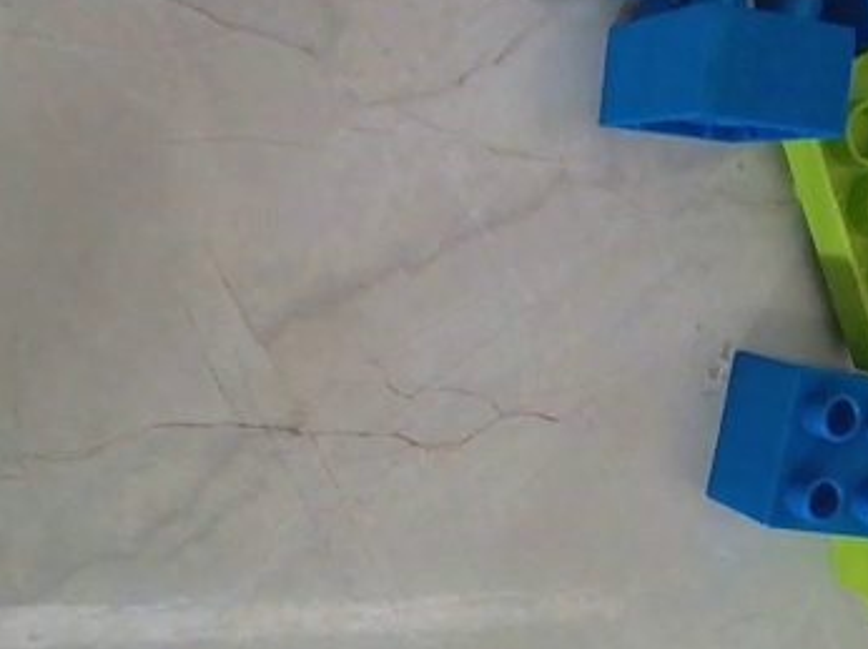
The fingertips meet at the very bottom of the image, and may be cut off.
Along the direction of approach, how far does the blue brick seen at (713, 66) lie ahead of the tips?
approx. 9.0 cm
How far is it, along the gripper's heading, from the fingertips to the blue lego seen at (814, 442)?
approx. 8.3 cm
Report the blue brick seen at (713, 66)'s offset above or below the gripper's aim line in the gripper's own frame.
2.9 cm up
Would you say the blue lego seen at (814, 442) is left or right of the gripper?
right
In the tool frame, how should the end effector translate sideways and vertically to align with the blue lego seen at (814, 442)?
8.1 cm right; 4.2 cm down
